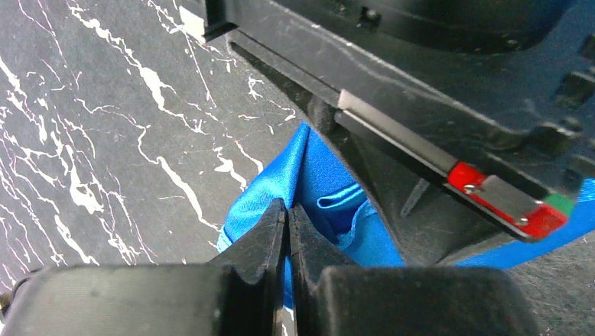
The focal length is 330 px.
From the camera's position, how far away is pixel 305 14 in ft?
0.214

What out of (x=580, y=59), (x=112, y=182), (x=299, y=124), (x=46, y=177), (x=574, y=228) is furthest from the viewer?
(x=46, y=177)

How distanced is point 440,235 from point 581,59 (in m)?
0.066

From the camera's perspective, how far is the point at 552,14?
0.202 ft

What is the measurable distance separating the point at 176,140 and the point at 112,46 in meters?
0.076

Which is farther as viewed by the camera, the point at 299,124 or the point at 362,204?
the point at 299,124

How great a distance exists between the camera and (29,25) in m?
0.241

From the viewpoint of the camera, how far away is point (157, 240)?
234 millimetres

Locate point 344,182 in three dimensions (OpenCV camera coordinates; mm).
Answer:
(20, 6, 139)

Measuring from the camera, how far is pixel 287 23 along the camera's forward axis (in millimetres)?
68

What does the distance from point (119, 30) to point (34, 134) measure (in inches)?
5.58

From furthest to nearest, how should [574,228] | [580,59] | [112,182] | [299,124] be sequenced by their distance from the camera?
[112,182], [299,124], [574,228], [580,59]

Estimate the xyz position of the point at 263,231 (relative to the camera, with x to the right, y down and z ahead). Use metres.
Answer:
(-0.011, 0.020, 0.104)

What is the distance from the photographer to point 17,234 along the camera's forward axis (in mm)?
324

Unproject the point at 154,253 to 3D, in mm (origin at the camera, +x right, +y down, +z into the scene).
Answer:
(-104, 63, 238)

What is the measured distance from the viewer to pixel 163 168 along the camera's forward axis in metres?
0.215

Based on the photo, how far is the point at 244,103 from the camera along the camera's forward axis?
17.8cm

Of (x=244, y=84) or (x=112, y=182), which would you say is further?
(x=112, y=182)

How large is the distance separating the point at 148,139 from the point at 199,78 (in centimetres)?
6.0

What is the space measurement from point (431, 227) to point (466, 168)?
57 mm

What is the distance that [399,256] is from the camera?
0.140 meters

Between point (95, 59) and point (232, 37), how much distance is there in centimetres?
17.0

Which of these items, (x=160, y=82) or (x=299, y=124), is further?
(x=160, y=82)
